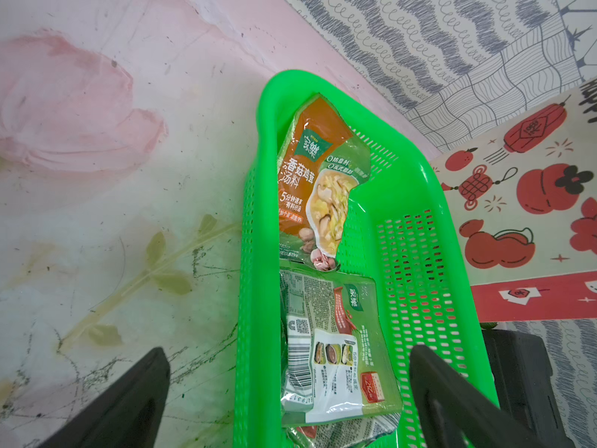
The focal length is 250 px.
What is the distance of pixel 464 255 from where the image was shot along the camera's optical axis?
30.3 centimetres

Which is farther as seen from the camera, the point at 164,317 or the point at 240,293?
the point at 240,293

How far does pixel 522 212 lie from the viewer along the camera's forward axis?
267mm

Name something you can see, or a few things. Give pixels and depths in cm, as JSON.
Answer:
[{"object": "packets", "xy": [339, 369], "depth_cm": 23.9}, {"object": "floor", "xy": [52, 194], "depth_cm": 15.7}]

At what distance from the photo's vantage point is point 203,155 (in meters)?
0.234

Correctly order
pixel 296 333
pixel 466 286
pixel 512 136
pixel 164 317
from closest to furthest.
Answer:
pixel 164 317 < pixel 296 333 < pixel 466 286 < pixel 512 136

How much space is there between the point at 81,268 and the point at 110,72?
15.1cm

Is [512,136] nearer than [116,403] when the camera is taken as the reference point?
No

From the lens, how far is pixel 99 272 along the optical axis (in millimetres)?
162

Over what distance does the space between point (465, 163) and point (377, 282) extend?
0.648 feet

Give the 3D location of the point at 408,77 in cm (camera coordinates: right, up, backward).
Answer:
(23.2, 29.1, -53.7)

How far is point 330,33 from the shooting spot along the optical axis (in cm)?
46.9

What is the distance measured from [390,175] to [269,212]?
22.6 centimetres

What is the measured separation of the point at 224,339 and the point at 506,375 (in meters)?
0.491

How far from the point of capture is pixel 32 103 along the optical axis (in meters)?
0.162

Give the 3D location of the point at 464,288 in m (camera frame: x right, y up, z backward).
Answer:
(0.181, -0.065, -0.282)

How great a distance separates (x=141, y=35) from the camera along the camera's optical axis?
224 millimetres

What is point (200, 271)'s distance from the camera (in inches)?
8.03
